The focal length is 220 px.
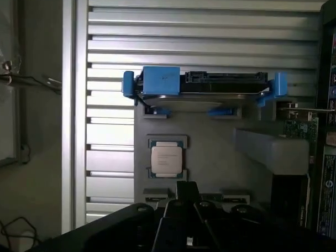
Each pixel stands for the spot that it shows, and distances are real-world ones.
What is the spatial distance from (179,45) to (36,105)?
1.093 m

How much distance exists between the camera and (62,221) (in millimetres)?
325

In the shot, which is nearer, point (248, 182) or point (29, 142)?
point (248, 182)

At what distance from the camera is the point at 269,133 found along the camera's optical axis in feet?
0.992

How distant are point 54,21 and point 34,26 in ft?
0.342

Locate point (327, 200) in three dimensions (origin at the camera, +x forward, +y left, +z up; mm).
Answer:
(297, -220, -103)

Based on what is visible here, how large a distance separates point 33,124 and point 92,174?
102.0cm

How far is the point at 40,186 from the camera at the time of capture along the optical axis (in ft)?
3.810

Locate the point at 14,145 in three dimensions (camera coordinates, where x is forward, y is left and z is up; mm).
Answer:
(1063, 759, -95)

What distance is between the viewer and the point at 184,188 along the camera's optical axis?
0.142 m

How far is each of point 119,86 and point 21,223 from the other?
1.279 meters

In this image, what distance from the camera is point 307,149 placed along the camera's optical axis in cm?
17.0

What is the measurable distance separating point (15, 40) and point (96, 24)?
101.8 centimetres

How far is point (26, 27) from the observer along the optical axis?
3.637 feet

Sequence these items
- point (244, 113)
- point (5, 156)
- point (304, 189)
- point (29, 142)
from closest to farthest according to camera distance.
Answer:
point (304, 189) < point (244, 113) < point (5, 156) < point (29, 142)

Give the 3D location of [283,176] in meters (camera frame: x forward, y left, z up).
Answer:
(0.263, -0.141, -0.062)

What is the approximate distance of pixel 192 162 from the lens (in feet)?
1.015

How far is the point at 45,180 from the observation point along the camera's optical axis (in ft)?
3.800

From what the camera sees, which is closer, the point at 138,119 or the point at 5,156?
the point at 138,119

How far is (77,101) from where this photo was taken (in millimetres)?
318

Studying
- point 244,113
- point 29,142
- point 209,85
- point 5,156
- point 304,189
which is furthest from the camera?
point 29,142

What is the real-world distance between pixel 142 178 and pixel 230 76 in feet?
0.675
